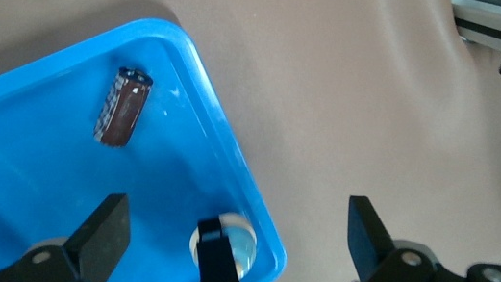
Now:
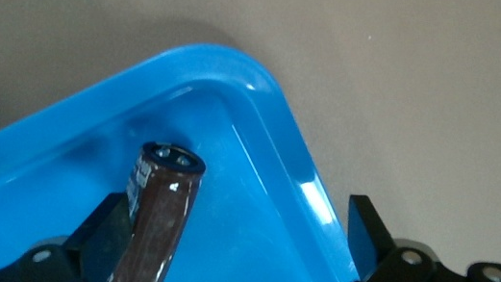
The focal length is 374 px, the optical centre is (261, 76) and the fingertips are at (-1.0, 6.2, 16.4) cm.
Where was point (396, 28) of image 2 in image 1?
[272, 10]
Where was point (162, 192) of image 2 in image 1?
[129, 93]
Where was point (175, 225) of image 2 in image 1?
[136, 110]
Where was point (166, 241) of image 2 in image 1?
[131, 118]
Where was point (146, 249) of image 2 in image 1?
[120, 121]
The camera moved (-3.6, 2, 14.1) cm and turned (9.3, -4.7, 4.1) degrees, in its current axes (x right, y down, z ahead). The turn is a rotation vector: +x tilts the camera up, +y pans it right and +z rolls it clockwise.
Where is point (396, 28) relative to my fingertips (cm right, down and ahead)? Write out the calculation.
In image 1: (272, 10)
Lens distortion: small
With the camera's turn undone = (272, 10) rotated by (-9.3, 4.7, -4.1) degrees = (300, 69)
Shift in x = 300 - 396 = -96 px
Pixels from centre = 300 - 261 = 39 px
Depth = (focal length · move right - pixels from centre · move ahead) / shift = (374 · (-3.6) - 39 · 14.1) / (-96) = (-1346.4 - 549.9) / (-96) = -1896.3 / (-96) = 19.8 cm
Right of the camera = (x - centre x) · depth / focal length = (396 - 261) · 19.8 / 374 = 7.1 cm
Down from the camera = (y - centre y) · depth / focal length = (28 - 76) · 19.8 / 374 = -2.5 cm
Offset = (right, down, depth) - fingertips = (7.1, -2.5, 19.8) - (-1.0, 6.2, 16.4) = (8.1, -8.7, 3.4) cm
Between the fingers? no
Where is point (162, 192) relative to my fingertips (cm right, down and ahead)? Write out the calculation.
In image 1: (129, 93)
Lens distortion: small
With the camera's turn undone = (129, 93) rotated by (-9.3, 4.7, -4.1) degrees = (164, 162)
Shift in y = 162 - 192 = -30 px
Pixels from centre = 162 - 76 = 86 px
Depth = (focal length · move down - pixels from centre · move ahead) / shift = (374 · 2 - 86 · 14.1) / (-30) = (748 - 1212.6) / (-30) = -464.6 / (-30) = 15.5 cm
Right of the camera = (x - centre x) · depth / focal length = (162 - 261) · 15.5 / 374 = -4.1 cm
Down from the camera = (y - centre y) · depth / focal length = (192 - 76) · 15.5 / 374 = 4.8 cm
Offset = (right, down, depth) - fingertips = (-4.1, 4.8, 15.5) - (-1.0, 6.2, 16.4) = (-3.1, -1.4, -0.9) cm
Between the fingers? maybe
